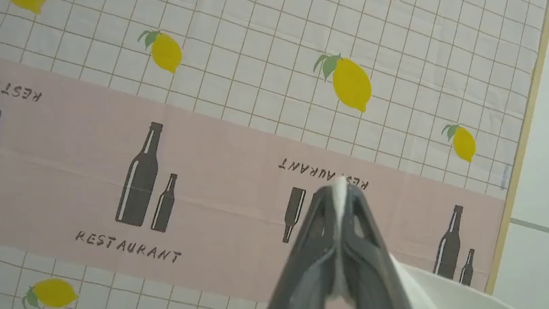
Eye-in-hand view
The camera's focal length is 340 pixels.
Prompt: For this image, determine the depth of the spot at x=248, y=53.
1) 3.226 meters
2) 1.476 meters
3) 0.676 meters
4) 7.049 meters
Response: 3) 0.676 meters

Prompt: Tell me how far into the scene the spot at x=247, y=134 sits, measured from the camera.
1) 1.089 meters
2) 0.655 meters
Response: 2) 0.655 meters

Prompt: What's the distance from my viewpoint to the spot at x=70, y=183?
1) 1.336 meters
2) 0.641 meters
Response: 2) 0.641 meters

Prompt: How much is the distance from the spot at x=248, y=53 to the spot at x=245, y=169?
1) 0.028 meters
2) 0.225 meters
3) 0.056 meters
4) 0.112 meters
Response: 2) 0.225 meters

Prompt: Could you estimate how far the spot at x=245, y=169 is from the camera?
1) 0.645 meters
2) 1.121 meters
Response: 1) 0.645 meters

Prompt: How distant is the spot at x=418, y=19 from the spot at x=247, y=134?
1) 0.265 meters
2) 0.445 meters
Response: 2) 0.445 meters

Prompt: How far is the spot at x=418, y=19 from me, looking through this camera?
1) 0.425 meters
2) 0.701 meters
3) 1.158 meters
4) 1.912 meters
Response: 2) 0.701 meters

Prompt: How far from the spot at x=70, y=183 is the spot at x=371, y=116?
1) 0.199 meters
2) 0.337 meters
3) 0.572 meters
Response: 3) 0.572 meters

